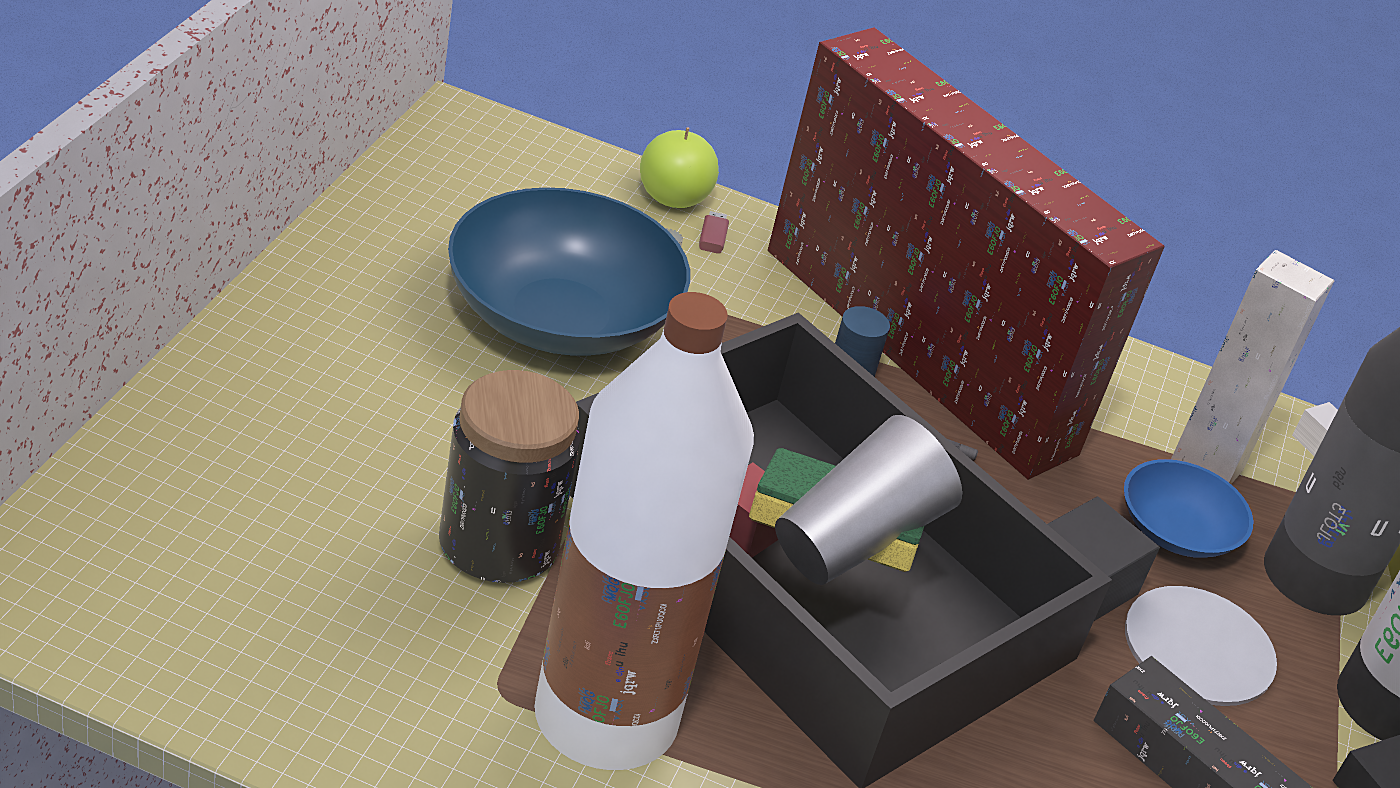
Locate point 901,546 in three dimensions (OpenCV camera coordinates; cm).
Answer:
(12.5, 9.5, 124.2)

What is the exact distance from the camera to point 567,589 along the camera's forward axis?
1108 millimetres

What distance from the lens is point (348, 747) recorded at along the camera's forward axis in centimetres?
115.0

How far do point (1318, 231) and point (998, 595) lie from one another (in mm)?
2050

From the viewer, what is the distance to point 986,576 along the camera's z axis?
1.337 m

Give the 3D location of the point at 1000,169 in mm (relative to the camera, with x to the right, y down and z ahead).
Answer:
(207, -155, 1378)

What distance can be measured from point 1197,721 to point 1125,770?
0.177 feet

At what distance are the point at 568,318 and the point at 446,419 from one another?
0.481 feet

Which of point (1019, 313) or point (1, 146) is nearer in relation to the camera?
point (1019, 313)

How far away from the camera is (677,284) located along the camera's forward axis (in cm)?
147.7

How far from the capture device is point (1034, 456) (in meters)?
1.422

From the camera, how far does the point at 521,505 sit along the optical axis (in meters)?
1.218

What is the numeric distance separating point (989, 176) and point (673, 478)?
0.454m

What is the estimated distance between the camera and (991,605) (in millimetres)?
1328

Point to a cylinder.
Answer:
(863,336)

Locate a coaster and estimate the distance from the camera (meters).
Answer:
(1203,643), 1.335 meters

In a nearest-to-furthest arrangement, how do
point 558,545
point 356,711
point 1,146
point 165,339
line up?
point 356,711, point 558,545, point 165,339, point 1,146

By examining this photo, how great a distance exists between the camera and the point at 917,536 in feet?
4.066

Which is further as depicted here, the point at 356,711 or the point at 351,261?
the point at 351,261
